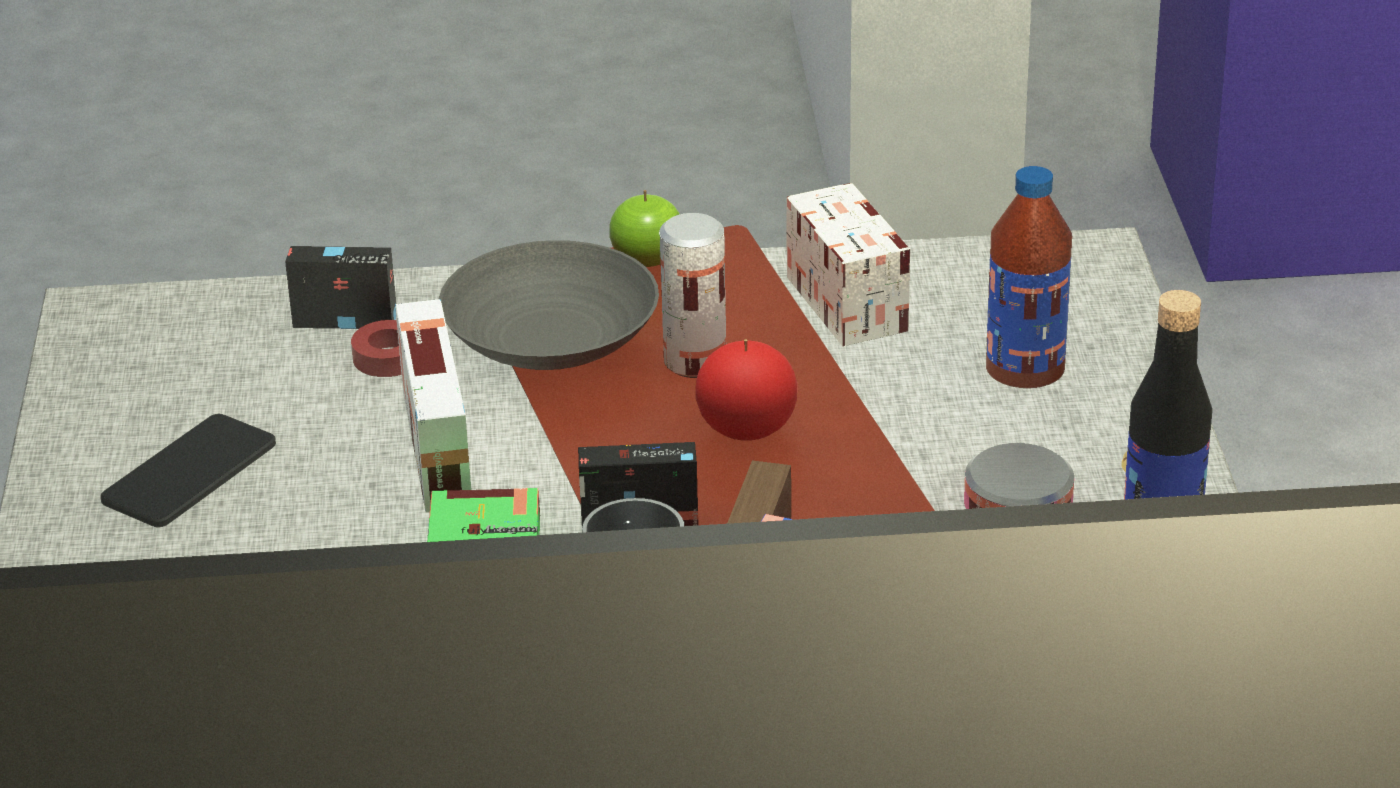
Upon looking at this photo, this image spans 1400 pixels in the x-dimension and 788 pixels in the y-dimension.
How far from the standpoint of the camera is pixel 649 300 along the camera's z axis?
253.8cm

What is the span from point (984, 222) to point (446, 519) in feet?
6.810

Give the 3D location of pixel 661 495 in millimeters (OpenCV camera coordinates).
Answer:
(-30, 78, 2293)

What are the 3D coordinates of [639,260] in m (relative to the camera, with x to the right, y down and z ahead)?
(-0.053, -0.118, 2.625)

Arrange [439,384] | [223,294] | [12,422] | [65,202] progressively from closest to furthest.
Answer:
[439,384] → [223,294] → [12,422] → [65,202]

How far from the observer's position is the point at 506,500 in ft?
7.581

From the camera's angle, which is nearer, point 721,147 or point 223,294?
point 223,294

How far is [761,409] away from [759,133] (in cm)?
229.5

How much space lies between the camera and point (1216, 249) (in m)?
4.203

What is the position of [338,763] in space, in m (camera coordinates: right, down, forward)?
(-0.208, 0.213, 1.711)

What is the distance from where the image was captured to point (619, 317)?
2560 mm

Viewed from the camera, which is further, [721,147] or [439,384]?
[721,147]

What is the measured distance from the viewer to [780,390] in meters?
2.380

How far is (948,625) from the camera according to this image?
1688 millimetres

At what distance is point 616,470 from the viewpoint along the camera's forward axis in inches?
89.69

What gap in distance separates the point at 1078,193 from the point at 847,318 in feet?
6.552

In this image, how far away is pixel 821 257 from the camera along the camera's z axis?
99.82 inches

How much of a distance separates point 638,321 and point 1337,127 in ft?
6.095

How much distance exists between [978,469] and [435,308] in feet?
1.530

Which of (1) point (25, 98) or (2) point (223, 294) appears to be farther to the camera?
(1) point (25, 98)

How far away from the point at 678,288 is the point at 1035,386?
1.014 ft

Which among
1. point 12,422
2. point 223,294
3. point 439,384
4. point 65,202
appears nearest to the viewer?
point 439,384

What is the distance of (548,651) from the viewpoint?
1677mm
